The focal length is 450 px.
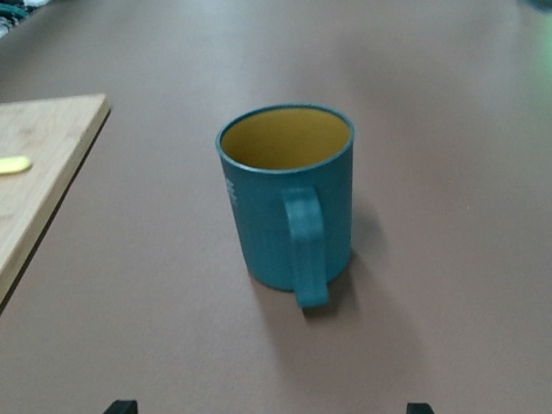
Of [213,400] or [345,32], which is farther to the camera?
[345,32]

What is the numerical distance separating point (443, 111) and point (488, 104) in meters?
0.053

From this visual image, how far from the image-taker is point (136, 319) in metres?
0.291

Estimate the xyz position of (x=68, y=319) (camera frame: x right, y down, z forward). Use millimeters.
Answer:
(-134, 73, 296)

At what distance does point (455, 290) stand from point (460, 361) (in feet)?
0.177

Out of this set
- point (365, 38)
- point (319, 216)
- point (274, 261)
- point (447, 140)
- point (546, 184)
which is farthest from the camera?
point (365, 38)

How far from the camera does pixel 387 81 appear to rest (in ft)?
1.836

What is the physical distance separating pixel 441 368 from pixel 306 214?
0.113 meters

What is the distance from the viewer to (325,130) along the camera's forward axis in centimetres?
29.5

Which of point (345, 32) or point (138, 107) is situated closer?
point (138, 107)

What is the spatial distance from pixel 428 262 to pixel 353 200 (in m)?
0.089

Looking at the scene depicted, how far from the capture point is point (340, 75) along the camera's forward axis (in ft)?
1.925

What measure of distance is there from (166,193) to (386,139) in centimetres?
21.4

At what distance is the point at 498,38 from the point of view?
0.648m

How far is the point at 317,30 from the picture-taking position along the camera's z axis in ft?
2.437

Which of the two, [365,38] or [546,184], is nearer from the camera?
[546,184]

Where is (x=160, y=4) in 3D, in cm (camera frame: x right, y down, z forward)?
(-23.7, -41.9, 98.0)

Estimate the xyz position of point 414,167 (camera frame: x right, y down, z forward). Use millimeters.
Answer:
(124, -35, 400)

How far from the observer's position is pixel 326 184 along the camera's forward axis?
0.815 feet

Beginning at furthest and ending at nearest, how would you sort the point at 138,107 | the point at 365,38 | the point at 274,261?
the point at 365,38, the point at 138,107, the point at 274,261

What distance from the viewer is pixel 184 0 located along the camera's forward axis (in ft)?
3.228

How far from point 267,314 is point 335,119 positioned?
0.423ft

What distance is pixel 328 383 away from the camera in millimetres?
239
